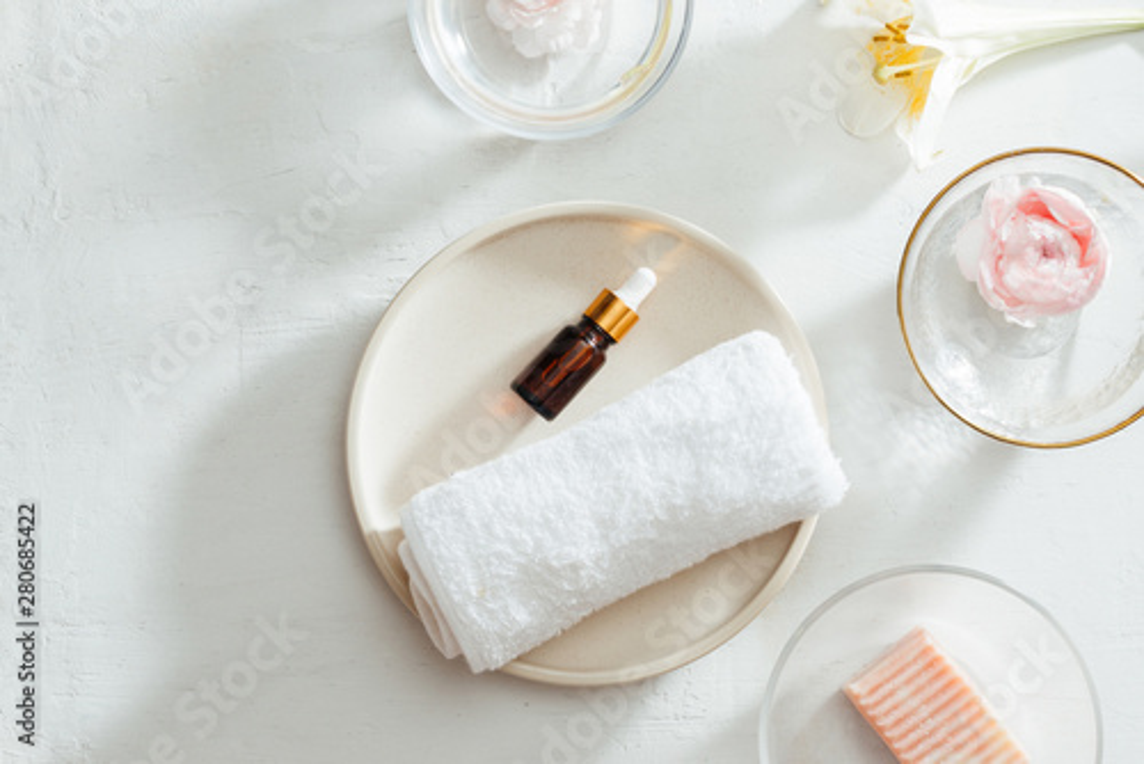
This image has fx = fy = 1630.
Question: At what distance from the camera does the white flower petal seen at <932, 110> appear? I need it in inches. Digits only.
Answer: 26.4

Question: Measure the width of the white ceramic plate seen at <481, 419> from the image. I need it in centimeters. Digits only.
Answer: 19.8

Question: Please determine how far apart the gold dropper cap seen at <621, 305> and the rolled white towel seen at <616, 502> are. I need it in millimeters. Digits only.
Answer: 81

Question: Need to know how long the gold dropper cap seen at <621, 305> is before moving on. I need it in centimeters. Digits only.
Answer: 3.2

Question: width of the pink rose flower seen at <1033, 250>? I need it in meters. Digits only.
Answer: 0.056

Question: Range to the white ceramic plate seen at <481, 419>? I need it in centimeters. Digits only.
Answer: 67.8

